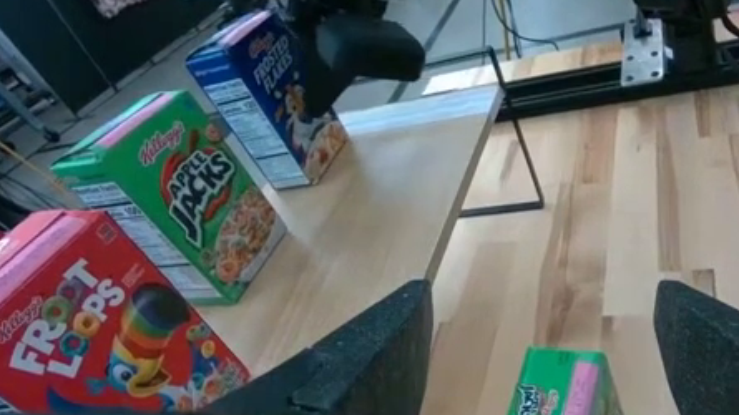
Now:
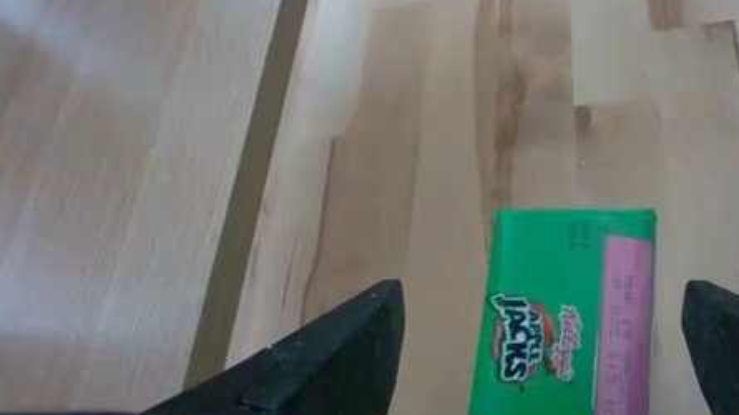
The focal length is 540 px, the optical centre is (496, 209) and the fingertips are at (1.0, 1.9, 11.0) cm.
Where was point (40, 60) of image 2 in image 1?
[312, 263]
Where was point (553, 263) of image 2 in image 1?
[549, 370]
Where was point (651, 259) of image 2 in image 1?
[597, 375]
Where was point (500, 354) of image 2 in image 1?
[518, 410]
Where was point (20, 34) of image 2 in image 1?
[305, 247]
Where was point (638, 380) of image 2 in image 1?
out of view
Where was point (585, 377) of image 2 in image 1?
out of view
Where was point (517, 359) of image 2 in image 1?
[526, 412]
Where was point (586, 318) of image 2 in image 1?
[561, 396]
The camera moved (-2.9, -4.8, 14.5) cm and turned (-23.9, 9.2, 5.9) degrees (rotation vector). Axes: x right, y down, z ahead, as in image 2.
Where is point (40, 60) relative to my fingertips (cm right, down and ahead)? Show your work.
Same point in image 1: (312, 263)
Lens distortion: small
Without the rotation = (312, 263) rotated by (23.9, -9.2, -5.9) degrees = (193, 53)
Parallax in x = 193 - 40 = 153 px
Pixels from centre = 193 - 496 = -303 px
Depth = (focal length · move right - pixels from centre · move ahead) / parallax = (540 · (-2.9) - (-303) · 14.5) / 153 = (-1566 - (-4393.5)) / 153 = 2827.5 / 153 = 18.5 cm
Right of the camera ≈ -15.9 cm
Down from the camera ≈ -5.1 cm
Offset = (right, down, depth) - fingertips = (-15.9, -5.1, 18.5) - (1.0, 1.9, 11.0) = (-16.9, -7.0, 7.5) cm
Is that point where the fingertips would close? no
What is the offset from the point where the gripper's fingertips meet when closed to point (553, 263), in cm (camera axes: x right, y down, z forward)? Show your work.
Same point in image 1: (549, 370)
Lens distortion: small
Without the rotation = (549, 370) rotated by (23.9, -9.2, -5.9) degrees = (465, 138)
Parallax in y = 138 - 263 = -125 px
Pixels from centre = 138 - 209 = -71 px
Depth = (focal length · move down - pixels from centre · move ahead) / parallax = (540 · (-4.8) - (-71) · 14.5) / (-125) = (-2592 - (-1029.5)) / (-125) = -1562.5 / (-125) = 12.5 cm
Right of the camera = (x - centre x) · depth / focal length = (553 - 496) · 12.5 / 540 = 1.3 cm
Down from the camera = (y - centre y) · depth / focal length = (263 - 209) · 12.5 / 540 = 1.2 cm
Offset = (right, down, depth) - fingertips = (1.3, 1.2, 12.5) - (1.0, 1.9, 11.0) = (0.3, -0.7, 1.5) cm
Is that point where the fingertips would close? no
